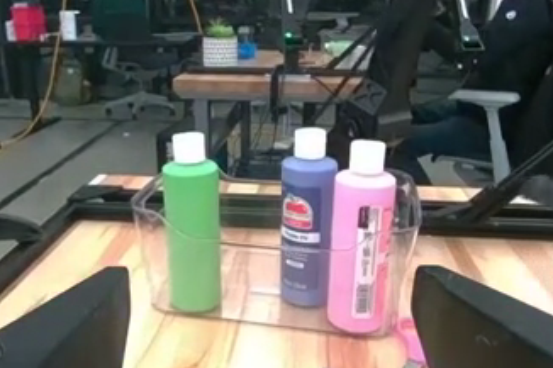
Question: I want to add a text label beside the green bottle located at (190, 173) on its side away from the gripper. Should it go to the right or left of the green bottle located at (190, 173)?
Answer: left

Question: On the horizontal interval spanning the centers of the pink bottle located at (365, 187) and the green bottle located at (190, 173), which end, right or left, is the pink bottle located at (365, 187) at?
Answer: right

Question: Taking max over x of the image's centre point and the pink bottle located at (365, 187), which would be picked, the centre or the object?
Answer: the object

